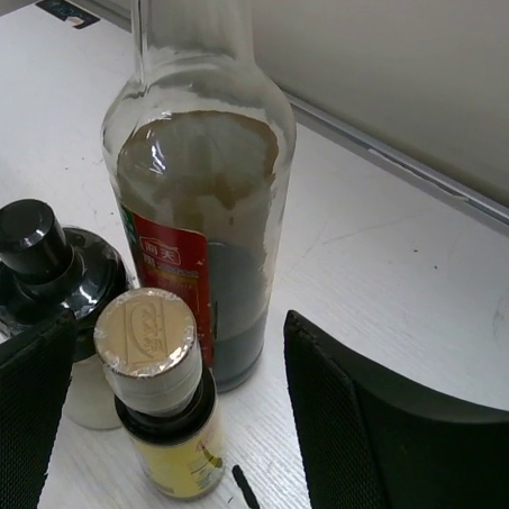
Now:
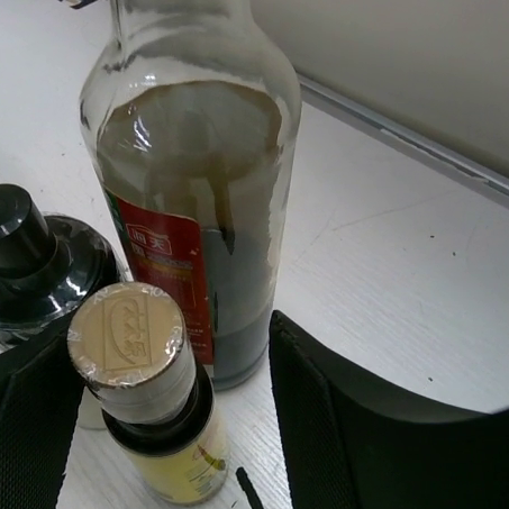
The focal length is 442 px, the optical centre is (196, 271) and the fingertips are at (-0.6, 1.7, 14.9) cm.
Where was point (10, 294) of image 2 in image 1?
[28, 299]
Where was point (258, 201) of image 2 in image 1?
[257, 219]
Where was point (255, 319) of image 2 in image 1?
[251, 326]
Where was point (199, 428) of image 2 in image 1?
[202, 422]
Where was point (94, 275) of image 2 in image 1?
[107, 283]
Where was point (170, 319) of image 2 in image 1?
[183, 320]
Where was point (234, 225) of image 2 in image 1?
[235, 240]
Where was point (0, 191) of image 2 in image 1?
[25, 206]
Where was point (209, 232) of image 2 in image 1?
[214, 245]
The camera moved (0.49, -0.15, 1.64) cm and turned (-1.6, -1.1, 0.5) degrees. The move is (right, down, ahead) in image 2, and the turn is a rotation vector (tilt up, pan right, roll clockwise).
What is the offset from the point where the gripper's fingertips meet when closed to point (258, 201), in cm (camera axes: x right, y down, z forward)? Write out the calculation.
In image 1: (257, 219)
Lens distortion: small
Corrected for the turn = (257, 219) rotated by (1.6, 1.1, -0.5) degrees = (265, 206)
Disparity in x = 265 - 258 = 7 px, too small to triangulate
Depth ≈ 13.4 cm
Right of the camera = (x - centre x) * depth / focal length = (258 - 196) * 13.4 / 442 = 1.9 cm
Down from the camera = (y - centre y) * depth / focal length = (201 - 271) * 13.4 / 442 = -2.1 cm
From the fingertips = (right, down, depth) - fingertips = (1.9, -2.1, 13.4) - (-0.6, 1.7, 14.9) = (2.5, -3.8, -1.5) cm
Between the fingers? no
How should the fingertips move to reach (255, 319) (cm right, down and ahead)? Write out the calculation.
In image 1: (251, 326)
Lens distortion: small
Corrected for the turn = (251, 326) rotated by (1.6, 1.1, -0.5) degrees = (260, 313)
Disparity in y = 313 - 319 = -6 px, too small to triangulate
Depth ≈ 19.4 cm
Right of the camera = (x - centre x) * depth / focal length = (255 - 196) * 19.4 / 442 = 2.6 cm
Down from the camera = (y - centre y) * depth / focal length = (319 - 271) * 19.4 / 442 = 2.1 cm
From the fingertips = (right, down, depth) - fingertips = (2.6, 2.1, 19.4) - (-0.6, 1.7, 14.9) = (3.2, 0.4, 4.5) cm
Between the fingers? no
